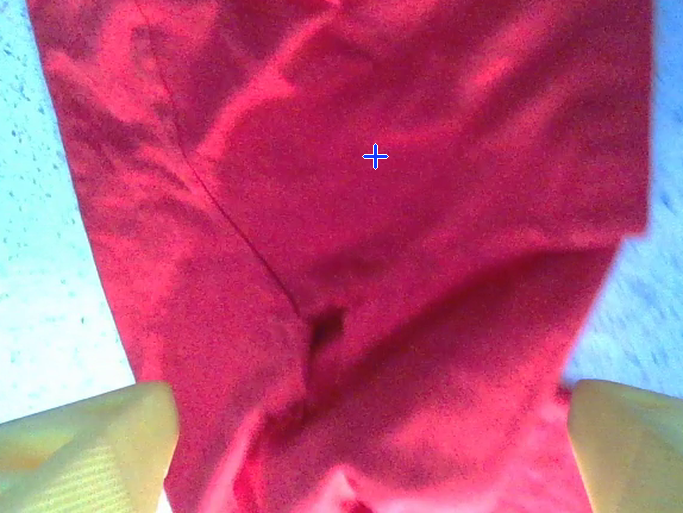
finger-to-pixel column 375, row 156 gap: 11.3 cm
